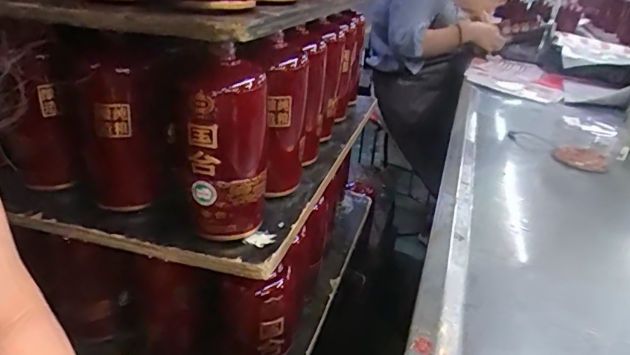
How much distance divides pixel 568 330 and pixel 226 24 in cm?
139.2

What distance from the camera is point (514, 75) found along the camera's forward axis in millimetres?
1356

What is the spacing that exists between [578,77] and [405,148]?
0.584m

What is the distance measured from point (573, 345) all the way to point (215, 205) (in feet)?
4.102

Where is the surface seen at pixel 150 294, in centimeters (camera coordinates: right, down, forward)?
(-18.4, 13.1, 54.9)

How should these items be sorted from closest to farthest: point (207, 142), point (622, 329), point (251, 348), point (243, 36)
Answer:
point (243, 36) → point (207, 142) → point (251, 348) → point (622, 329)

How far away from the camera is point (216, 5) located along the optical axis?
419 millimetres

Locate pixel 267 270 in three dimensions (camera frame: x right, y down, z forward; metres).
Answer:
(-0.043, 0.085, 0.450)

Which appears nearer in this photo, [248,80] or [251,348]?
[248,80]

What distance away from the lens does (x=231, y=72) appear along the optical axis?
1.448 feet

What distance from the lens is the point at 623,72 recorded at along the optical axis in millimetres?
1583

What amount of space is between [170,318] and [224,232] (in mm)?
152

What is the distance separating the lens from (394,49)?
148.5 cm

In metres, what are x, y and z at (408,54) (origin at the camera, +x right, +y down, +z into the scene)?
(0.270, -0.354, 1.418)

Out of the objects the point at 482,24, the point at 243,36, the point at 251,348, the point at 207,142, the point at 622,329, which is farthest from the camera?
the point at 482,24

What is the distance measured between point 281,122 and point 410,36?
97.3 cm

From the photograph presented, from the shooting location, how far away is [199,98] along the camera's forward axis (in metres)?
0.410

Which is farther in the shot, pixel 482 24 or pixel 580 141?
pixel 482 24

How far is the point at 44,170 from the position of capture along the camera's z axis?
55.0 cm

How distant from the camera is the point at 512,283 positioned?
4.884 feet

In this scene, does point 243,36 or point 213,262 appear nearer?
point 243,36

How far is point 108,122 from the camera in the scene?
46.2 centimetres

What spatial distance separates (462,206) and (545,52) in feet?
5.305
